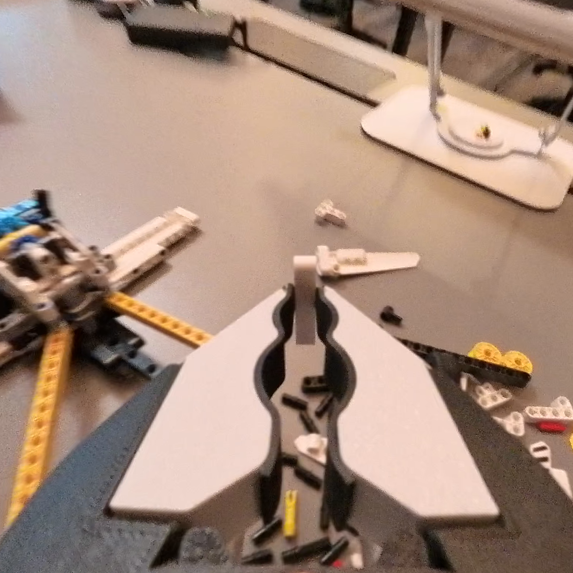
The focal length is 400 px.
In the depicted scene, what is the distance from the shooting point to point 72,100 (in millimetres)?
443

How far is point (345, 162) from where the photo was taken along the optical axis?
0.411m

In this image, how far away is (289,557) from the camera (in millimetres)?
170

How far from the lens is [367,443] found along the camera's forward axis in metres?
0.072

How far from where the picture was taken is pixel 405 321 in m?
0.276

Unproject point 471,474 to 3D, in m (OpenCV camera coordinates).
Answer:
(0.033, 0.033, 0.065)

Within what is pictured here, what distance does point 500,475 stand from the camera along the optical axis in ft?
0.211

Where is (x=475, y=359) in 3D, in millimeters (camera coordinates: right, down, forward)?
(119, 47, 236)

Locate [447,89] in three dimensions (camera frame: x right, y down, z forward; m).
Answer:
(0.225, -0.263, 0.561)

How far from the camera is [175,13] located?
22.03 inches

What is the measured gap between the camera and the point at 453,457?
68mm

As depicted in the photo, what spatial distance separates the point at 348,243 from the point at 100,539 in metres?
0.291

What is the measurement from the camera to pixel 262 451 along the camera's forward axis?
0.071 metres
